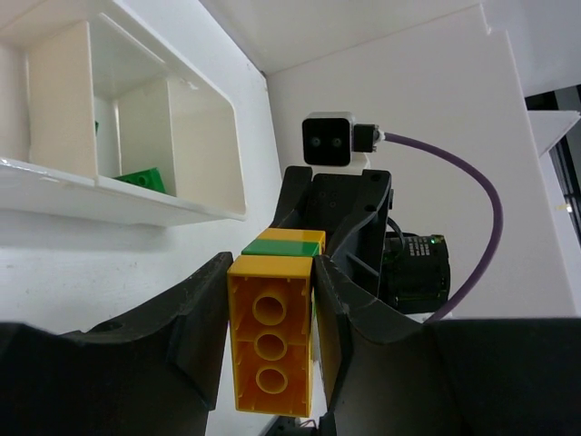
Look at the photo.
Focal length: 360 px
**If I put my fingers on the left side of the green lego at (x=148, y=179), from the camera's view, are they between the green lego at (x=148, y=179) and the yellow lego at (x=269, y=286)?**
No.

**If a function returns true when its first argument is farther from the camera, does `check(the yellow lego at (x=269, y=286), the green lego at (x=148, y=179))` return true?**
No.

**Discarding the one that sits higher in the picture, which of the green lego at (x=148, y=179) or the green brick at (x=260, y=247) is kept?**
The green brick.

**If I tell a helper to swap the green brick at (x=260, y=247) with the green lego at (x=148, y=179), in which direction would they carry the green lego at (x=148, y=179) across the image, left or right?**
Right.

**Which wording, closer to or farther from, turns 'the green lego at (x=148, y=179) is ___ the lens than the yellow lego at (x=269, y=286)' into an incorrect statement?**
Closer to.

